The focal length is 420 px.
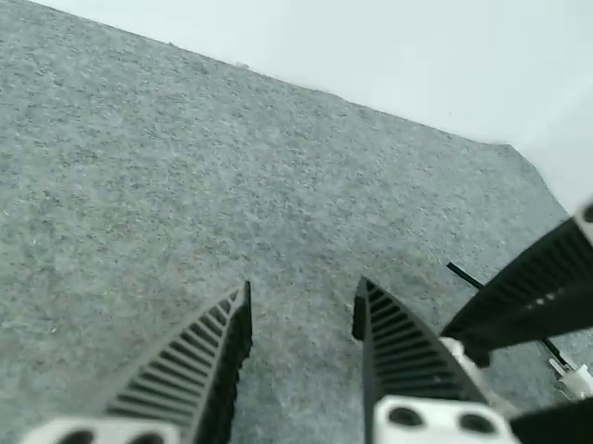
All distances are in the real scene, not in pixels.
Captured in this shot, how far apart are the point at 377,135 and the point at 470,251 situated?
5.03 inches

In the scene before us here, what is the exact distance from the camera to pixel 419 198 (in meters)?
0.357

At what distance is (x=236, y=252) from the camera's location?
24.1cm

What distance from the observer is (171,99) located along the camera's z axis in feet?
0.946

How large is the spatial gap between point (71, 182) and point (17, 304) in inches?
2.72

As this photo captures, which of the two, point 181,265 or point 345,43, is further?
point 345,43

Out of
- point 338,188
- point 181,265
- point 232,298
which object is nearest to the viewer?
point 232,298

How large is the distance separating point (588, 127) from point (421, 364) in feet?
1.819

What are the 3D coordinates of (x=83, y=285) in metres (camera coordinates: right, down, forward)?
(-0.092, 0.030, 0.191)

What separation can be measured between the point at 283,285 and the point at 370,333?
5.56 inches

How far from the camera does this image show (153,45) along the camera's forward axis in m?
0.309

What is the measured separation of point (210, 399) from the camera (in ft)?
0.282

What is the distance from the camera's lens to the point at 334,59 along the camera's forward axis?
405 millimetres

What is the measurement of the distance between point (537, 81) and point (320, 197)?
35.3cm

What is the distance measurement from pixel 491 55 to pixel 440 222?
0.217m

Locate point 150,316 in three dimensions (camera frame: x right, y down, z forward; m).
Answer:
(-0.064, 0.046, 0.198)

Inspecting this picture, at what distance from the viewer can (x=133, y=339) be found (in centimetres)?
18.9

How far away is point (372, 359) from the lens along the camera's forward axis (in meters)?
0.094

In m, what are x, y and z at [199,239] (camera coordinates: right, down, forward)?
(-0.049, 0.011, 0.234)

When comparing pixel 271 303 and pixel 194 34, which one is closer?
pixel 271 303

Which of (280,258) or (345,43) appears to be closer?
(280,258)

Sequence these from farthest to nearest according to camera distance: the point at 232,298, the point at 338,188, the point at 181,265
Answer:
the point at 338,188 → the point at 181,265 → the point at 232,298

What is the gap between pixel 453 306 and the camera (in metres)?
0.299
